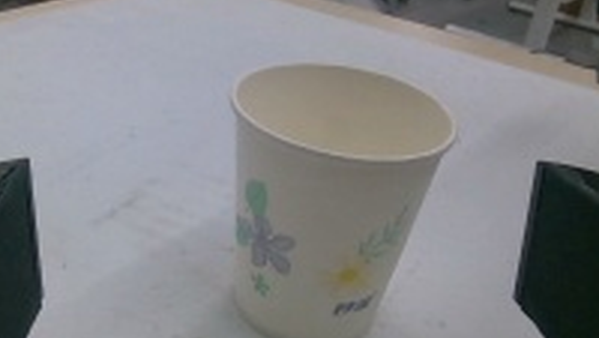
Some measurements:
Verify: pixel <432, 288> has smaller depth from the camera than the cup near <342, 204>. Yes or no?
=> No
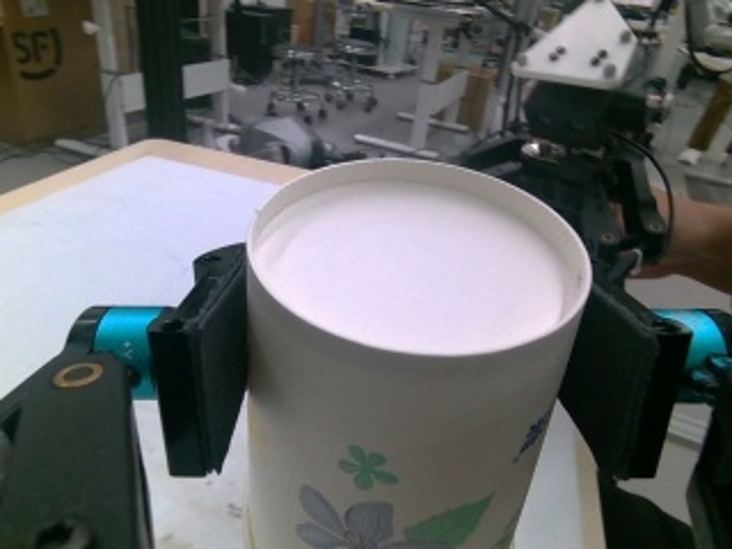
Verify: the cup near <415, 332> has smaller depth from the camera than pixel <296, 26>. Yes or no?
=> Yes
